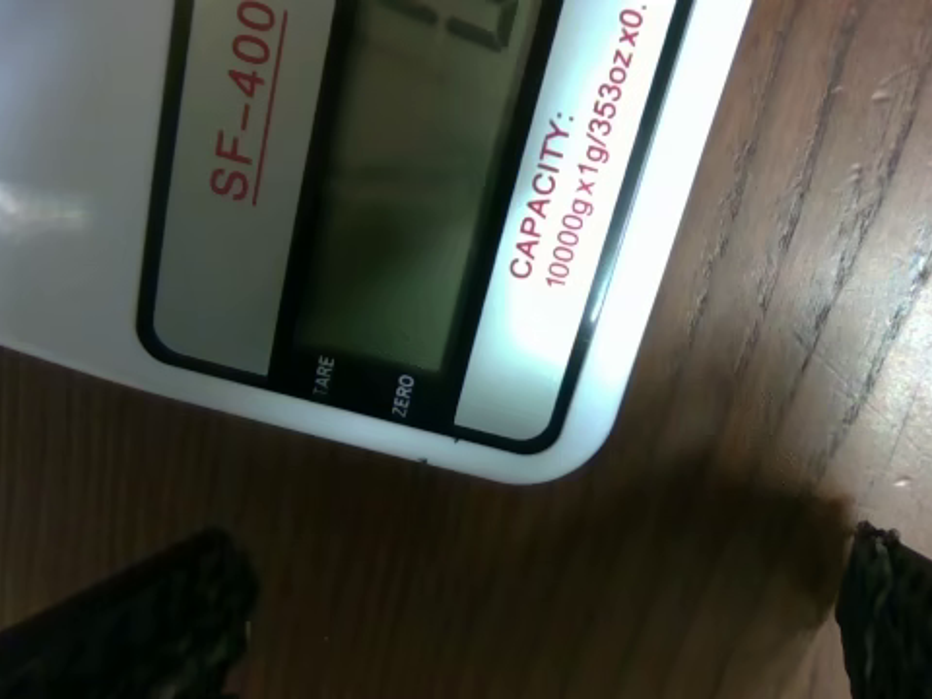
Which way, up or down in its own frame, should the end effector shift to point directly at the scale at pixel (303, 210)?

up

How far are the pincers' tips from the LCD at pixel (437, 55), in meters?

~0.073 meters

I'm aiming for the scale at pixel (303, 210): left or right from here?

left

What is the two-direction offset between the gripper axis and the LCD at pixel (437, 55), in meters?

left by 0.012 meters, up by 0.071 meters

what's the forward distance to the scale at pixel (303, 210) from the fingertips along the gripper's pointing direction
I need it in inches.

~0.2 inches

